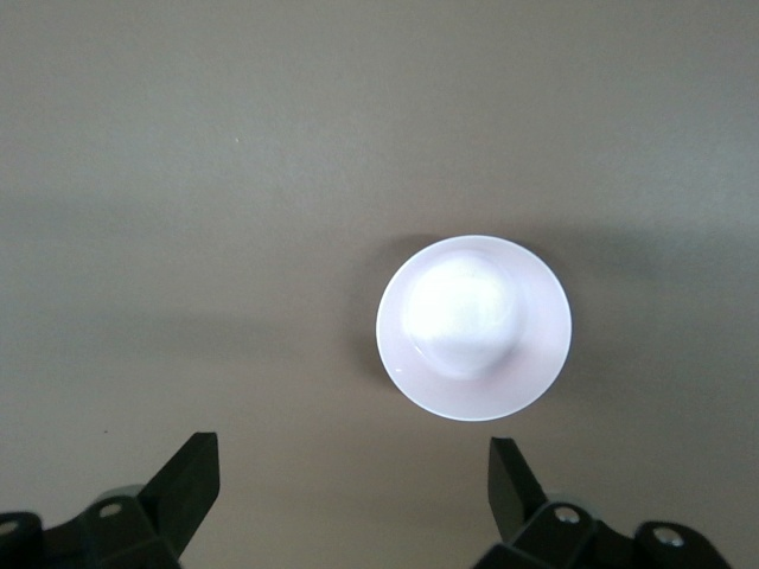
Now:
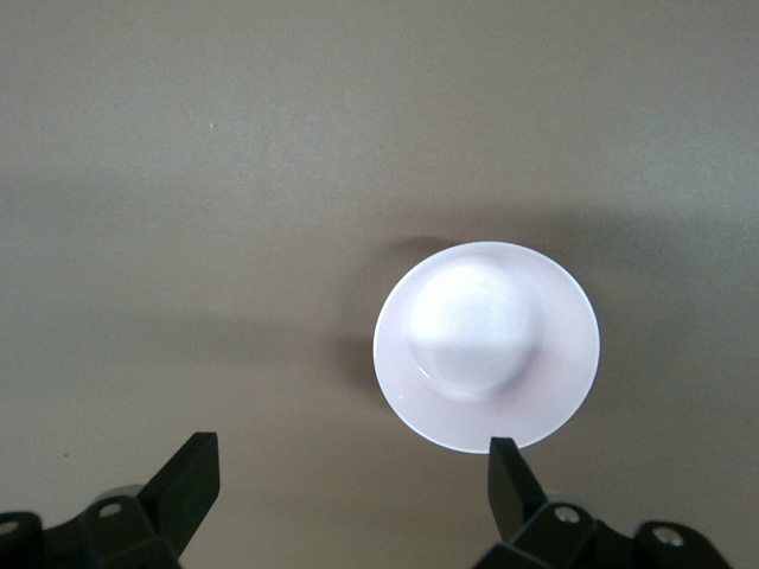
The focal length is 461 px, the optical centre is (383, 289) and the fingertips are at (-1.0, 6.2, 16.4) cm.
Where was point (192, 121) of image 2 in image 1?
[220, 137]
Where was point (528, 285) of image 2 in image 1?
[512, 276]
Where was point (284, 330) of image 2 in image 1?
[297, 319]
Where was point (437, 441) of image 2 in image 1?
[433, 411]
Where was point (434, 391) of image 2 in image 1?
[430, 369]
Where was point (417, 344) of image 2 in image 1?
[414, 328]
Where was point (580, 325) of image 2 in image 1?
[556, 311]
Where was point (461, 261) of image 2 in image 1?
[454, 254]
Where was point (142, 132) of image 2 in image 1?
[177, 146]
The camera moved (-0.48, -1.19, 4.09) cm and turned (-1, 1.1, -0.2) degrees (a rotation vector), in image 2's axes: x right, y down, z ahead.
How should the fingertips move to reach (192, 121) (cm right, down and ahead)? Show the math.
Same point in image 1: (220, 137)
Lens distortion: small
Without the rotation = (220, 137) rotated by (1, -1.1, 0.2) degrees = (210, 126)
Shift in x = 210 - 192 = 18 px
Pixels from centre = 210 - 383 = -173 px
Depth = (focal length × move right - pixels from centre × move ahead) / shift = (461 × (-0.48) - (-173) × 4.09) / 18 = (-221.28 - (-707.57)) / 18 = 486.29 / 18 = 27.0 cm
Right of the camera = (x - centre x) × depth / focal length = (192 - 383) × 27.0 / 461 = -11.2 cm
Down from the camera = (y - centre y) × depth / focal length = (121 - 289) × 27.0 / 461 = -9.8 cm
Offset = (right, down, depth) - fingertips = (-11.2, -9.8, 27.0) - (-1.0, 6.2, 16.4) = (-10.2, -16.0, 10.6) cm
Between the fingers? no
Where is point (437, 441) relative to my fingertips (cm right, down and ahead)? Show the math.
Same point in image 1: (433, 411)
Lens distortion: small
Without the rotation = (433, 411) rotated by (1, -1.1, 0.2) degrees = (423, 402)
Shift in y = 402 - 441 = -39 px
Pixels from centre = 402 - 289 = 113 px
Depth = (focal length × move down - pixels from centre × move ahead) / shift = (461 × (-1.19) - 113 × 4.09) / (-39) = (-548.59 - 462.17) / (-39) = -1010.76 / (-39) = 25.9 cm
Right of the camera = (x - centre x) × depth / focal length = (437 - 383) × 25.9 / 461 = 3.0 cm
Down from the camera = (y - centre y) × depth / focal length = (441 - 289) × 25.9 / 461 = 8.5 cm
Offset = (right, down, depth) - fingertips = (3.0, 8.5, 25.9) - (-1.0, 6.2, 16.4) = (4.0, 2.3, 9.5) cm
Between the fingers? no
